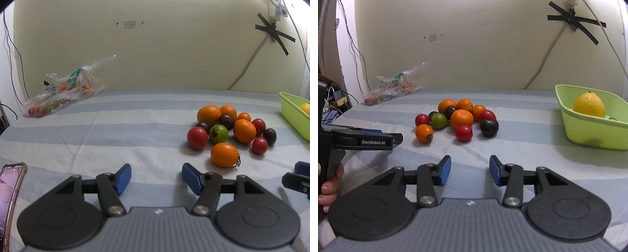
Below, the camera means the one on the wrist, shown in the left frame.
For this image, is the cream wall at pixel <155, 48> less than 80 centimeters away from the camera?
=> yes
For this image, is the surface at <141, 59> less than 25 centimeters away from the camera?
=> no
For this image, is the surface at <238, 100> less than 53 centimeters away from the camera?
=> yes
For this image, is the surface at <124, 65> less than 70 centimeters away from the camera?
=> yes
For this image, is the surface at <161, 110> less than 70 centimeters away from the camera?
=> yes
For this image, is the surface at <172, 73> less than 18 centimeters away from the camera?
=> no
